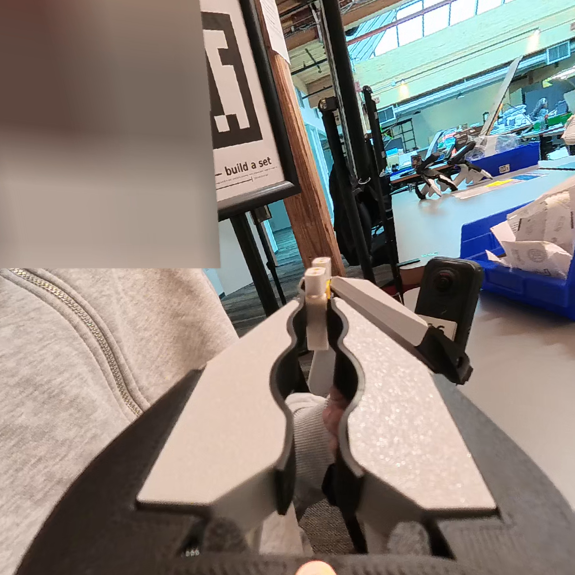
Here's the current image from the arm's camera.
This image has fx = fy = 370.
Which is nearer to us in this shot, pixel column 487, row 337 or pixel column 168, row 465?
pixel column 168, row 465
Which is nearer to us in this shot, pixel column 317, row 197 or pixel column 481, row 316?
pixel column 481, row 316
Which is nearer to us in this shot, pixel column 510, row 72 or pixel column 67, row 433?
pixel column 67, row 433
Check whether the distance from the camera to pixel column 292, row 106 is below 3 m.
yep
Roughly how far is pixel column 510, row 72 from pixel column 168, row 465 in the actual scene? (in metres)
2.371
